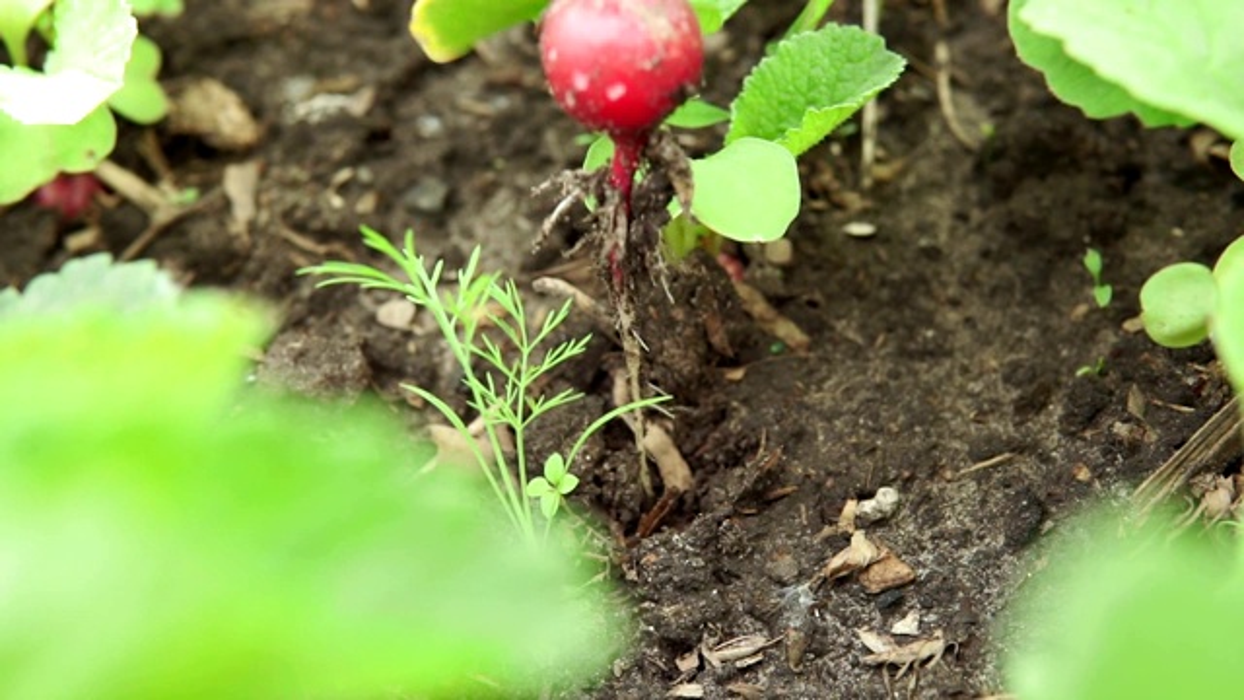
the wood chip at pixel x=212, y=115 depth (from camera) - 413 mm
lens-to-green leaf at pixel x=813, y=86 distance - 331 mm
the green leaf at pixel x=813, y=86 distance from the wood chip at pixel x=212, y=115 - 140 mm
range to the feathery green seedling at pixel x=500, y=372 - 356 mm
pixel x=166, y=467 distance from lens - 211 mm
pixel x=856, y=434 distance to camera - 340 mm
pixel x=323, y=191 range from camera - 400 mm
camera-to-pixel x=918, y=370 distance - 349 mm
